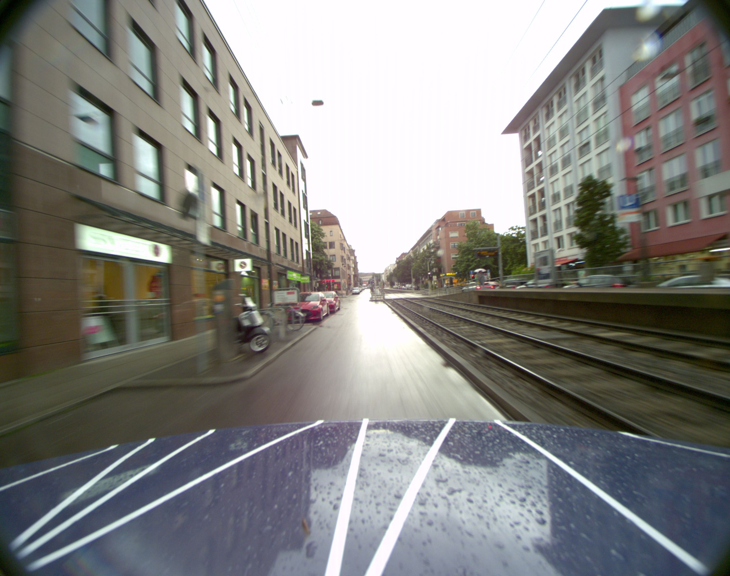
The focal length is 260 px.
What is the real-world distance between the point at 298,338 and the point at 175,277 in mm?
4580

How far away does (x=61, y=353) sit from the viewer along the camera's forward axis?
5357 millimetres

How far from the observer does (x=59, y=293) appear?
5407 millimetres

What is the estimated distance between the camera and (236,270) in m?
12.5

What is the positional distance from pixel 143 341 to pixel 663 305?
15226mm

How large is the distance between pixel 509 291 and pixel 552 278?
2.23 meters

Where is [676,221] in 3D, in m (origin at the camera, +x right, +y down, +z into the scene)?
(20.38, -4.56, 16.86)

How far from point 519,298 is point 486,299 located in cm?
426

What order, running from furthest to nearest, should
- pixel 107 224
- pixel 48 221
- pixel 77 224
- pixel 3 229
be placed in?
1. pixel 107 224
2. pixel 77 224
3. pixel 48 221
4. pixel 3 229

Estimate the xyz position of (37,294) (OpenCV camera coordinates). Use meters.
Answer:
(-6.47, 0.08, 5.05)

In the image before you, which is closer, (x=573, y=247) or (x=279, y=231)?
(x=279, y=231)

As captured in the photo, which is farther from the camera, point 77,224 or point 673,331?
point 673,331

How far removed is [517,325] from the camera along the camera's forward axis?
31.3ft

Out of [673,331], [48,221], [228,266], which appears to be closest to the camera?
[48,221]

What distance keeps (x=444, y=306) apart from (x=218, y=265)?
14.6 metres

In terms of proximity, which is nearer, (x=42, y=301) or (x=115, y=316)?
(x=42, y=301)

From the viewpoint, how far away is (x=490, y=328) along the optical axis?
8760 mm

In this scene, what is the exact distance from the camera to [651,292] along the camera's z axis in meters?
7.58

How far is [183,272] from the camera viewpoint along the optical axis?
902 cm

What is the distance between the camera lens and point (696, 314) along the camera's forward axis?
663 cm

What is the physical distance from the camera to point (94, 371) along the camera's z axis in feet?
18.4

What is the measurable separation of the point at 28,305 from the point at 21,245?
1134mm

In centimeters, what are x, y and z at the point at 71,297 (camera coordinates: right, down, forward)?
(-646, 15, 562)
